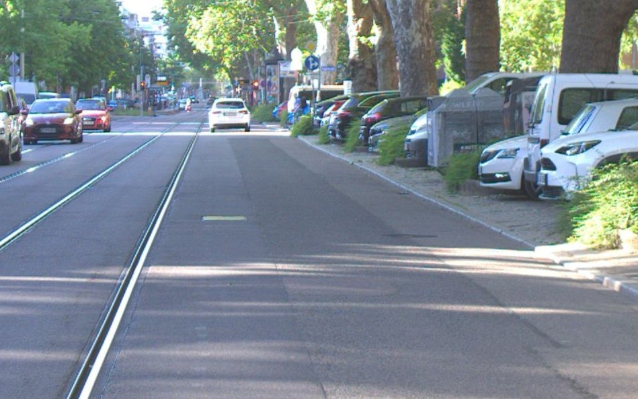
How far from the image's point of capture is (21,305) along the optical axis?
16.6m

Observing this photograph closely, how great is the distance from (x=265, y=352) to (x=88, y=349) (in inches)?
41.5

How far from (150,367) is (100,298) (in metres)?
4.58

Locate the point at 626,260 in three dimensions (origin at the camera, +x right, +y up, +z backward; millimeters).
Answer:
(2879, -566, -21658)

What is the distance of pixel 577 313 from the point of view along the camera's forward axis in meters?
16.7

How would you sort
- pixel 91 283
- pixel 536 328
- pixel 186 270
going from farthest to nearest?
pixel 186 270, pixel 91 283, pixel 536 328

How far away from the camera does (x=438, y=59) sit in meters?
62.5

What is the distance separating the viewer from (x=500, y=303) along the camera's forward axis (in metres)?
17.2

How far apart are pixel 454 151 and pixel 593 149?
14.5 metres

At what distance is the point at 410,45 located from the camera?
2962 inches

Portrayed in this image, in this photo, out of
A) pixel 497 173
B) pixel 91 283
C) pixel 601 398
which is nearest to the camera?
pixel 601 398

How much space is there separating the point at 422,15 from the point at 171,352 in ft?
162

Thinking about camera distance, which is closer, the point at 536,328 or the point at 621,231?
the point at 536,328

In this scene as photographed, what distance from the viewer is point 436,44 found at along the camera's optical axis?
62531 millimetres

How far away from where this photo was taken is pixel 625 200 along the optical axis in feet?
74.0

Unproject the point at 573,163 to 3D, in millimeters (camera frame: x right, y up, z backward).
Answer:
(2884, 403, -26264)

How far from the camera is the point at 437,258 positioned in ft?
72.3

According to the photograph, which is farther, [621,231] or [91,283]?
[621,231]

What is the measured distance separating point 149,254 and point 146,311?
5.66 meters

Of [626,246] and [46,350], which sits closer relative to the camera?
[46,350]

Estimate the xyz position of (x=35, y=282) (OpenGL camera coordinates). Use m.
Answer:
(-2.28, -0.66, -18.53)

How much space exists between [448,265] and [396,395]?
9317 mm

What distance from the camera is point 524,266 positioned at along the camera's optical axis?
838 inches
